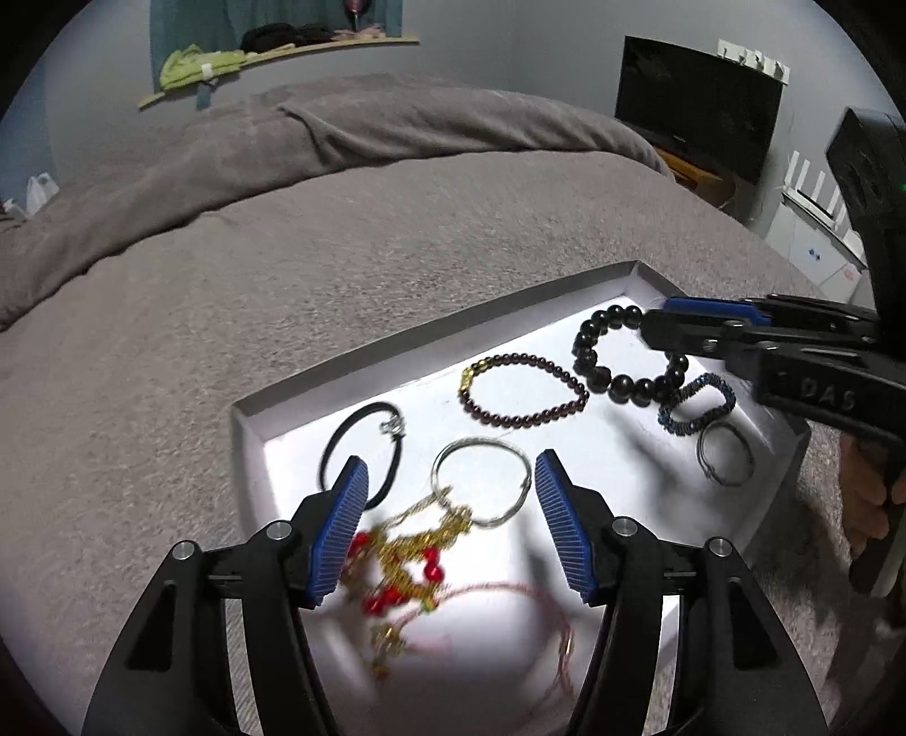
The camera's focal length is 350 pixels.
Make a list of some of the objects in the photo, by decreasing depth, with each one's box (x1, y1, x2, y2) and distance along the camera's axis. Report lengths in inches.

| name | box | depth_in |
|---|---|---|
| dark red bead bracelet | [458, 353, 590, 429] | 7.8 |
| black bead bracelet | [572, 305, 689, 407] | 7.4 |
| black cord bracelet | [318, 402, 405, 510] | 7.0 |
| dark blue beaded bracelet | [658, 373, 736, 437] | 7.0 |
| small silver ring | [430, 437, 532, 529] | 6.1 |
| white shallow box | [231, 263, 809, 736] | 4.3 |

